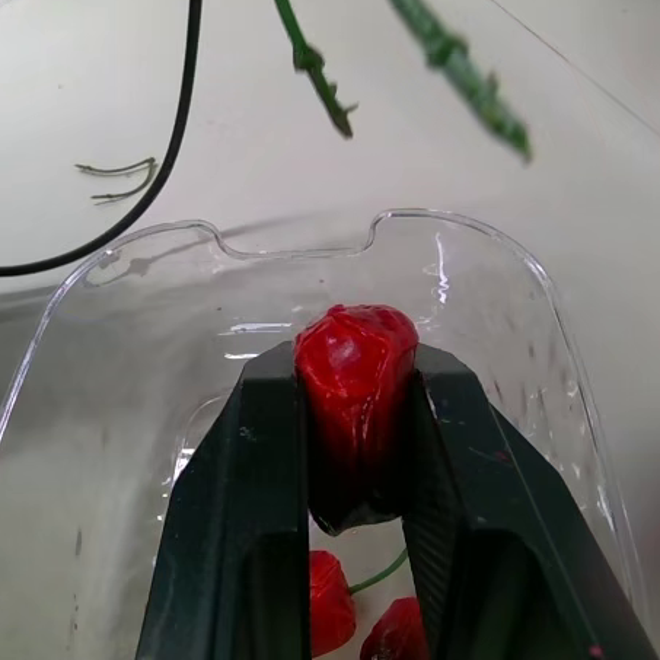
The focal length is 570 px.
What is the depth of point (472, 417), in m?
0.068
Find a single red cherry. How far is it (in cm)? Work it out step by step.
Pixel: (353, 372)
Edge pixels: (356, 306), (356, 525)
Size in the image = 525 − 306 = 219 px
Actual size ≈ 3.0 cm
Distance = focal length × actual size / size in the image = 570 × 3.0 / 219 = 7.8 cm
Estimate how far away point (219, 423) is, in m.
0.070
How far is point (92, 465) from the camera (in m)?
0.228
